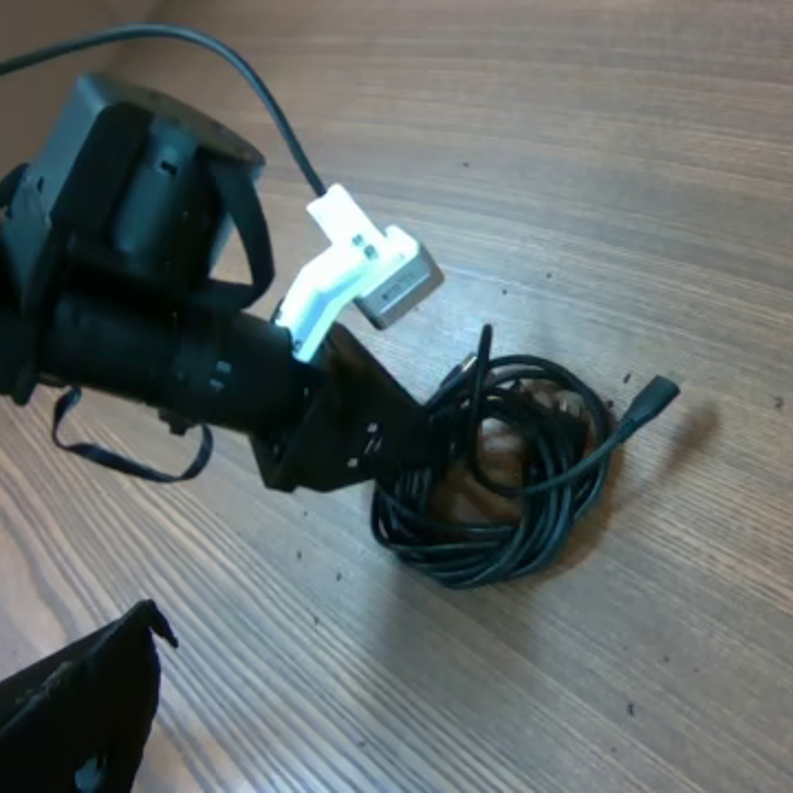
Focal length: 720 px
What is the lateral distance, with direction, from the gripper tips to the small plug at pixel (x=648, y=397), in centimeters? Answer: Right: 7.6 centimeters.
From the fingertips, how far forward (along the gripper axis) is the small plug at pixel (x=648, y=397), in centimeters? Answer: 24.7 centimeters.
